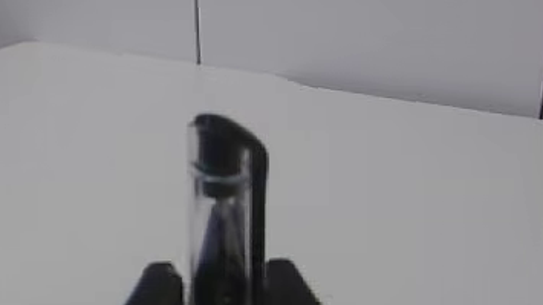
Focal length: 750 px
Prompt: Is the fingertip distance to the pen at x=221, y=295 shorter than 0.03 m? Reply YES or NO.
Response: YES.

